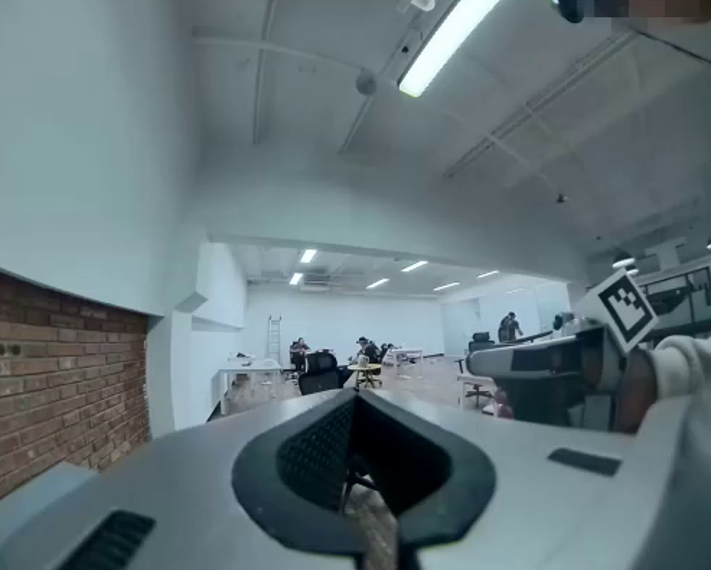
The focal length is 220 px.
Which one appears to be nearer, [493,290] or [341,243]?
[341,243]

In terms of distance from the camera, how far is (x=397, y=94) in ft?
5.401

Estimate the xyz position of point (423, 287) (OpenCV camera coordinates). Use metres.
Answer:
(1.831, 0.079, 5.726)

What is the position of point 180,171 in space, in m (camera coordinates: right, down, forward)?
(-1.340, -0.877, 1.290)

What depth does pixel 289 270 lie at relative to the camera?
5.798m

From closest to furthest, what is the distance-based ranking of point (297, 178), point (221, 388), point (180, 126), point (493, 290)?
point (180, 126) < point (297, 178) < point (221, 388) < point (493, 290)

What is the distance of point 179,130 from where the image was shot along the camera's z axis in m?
1.089

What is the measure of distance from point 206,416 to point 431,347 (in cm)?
544.0

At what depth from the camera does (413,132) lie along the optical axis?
213.0cm

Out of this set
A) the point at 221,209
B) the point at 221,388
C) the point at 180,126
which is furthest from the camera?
the point at 221,388

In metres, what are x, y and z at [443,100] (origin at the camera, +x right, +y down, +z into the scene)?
(0.812, -1.702, 1.565)

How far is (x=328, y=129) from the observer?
1.991 metres

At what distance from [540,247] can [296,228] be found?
480.8 cm

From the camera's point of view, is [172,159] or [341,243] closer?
[172,159]

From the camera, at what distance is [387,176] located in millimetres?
2452

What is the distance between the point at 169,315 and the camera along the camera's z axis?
129.0 centimetres

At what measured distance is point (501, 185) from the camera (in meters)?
3.118

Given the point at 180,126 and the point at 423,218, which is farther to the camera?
the point at 423,218

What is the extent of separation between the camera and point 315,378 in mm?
1697

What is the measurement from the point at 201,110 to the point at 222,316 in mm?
2866

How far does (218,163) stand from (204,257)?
3.136 feet

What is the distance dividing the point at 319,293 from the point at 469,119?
17.816ft

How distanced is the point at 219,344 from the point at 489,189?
5.644 metres
